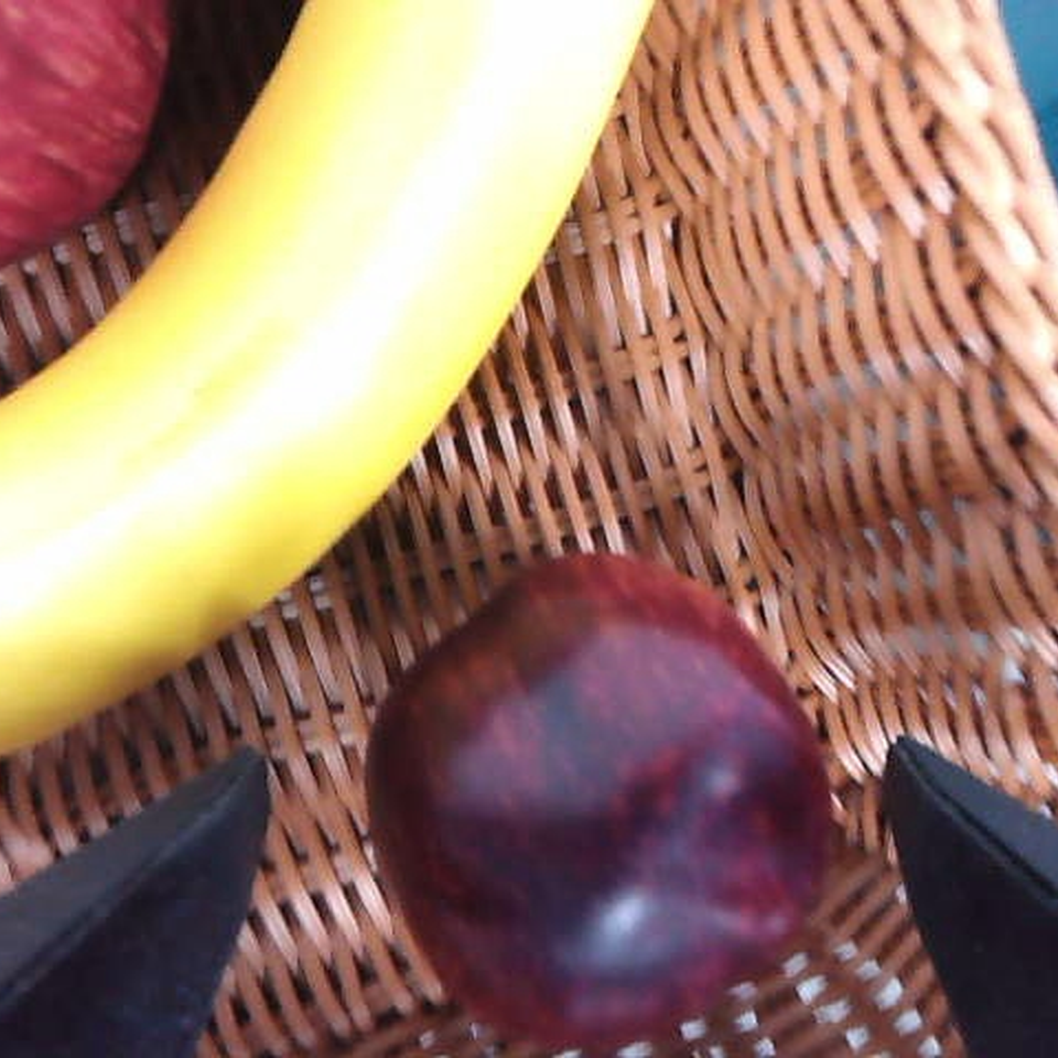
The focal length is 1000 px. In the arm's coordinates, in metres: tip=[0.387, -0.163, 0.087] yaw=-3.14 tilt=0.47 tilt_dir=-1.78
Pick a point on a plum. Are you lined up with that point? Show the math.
Plum: at (596, 805)
Spot straight below the gripper: (588, 771)
Gap right in the picture ~ -0.001 m
Gap up in the picture ~ -0.002 m
Picture right, in the arm's axes = (cos(yaw), sin(yaw)) = (cos(-3.14), sin(-3.14)) = (-1.000, -0.002)
Picture up, in the arm's axes = (-sin(yaw), cos(yaw)) = (0.002, -1.000)
Move = gap right * picture right + gap up * picture up = -0.001 * (-1.000, -0.002) + (-0.002) * (0.002, -1.000) = (0.001, 0.002) m
New position = tip + move = (0.387, -0.163) + (0.001, 0.002) = (0.388, -0.161) m
Length of the move = sqrt(0.001**2 + 0.002**2) = 0.002 m
Lined up (within 0.02 m)? 0.002 < 0.02, so yes
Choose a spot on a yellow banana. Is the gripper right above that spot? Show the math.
Yellow banana: at (236, 417)
Spot straight below the gripper: (588, 771)
Gap right in the picture ~ -0.044 m
Gap up in the picture ~ 0.044 m
Picture right, in the arm's axes = (cos(yaw), sin(yaw)) = (cos(-3.14), sin(-3.14)) = (-1.000, -0.002)
Picture up, in the arm's axes = (-sin(yaw), cos(yaw)) = (0.002, -1.000)
Move = gap right * picture right + gap up * picture up = -0.044 * (-1.000, -0.002) + 0.044 * (0.002, -1.000) = (0.044, -0.044) m
New position = tip + move = (0.387, -0.163) + (0.044, -0.044) = (0.431, -0.207) m
Length of the move = sqrt(0.044**2 + (-0.044)**2) = 0.062 m
Lined up (within 0.02 m)? 0.062 >= 0.02, so no
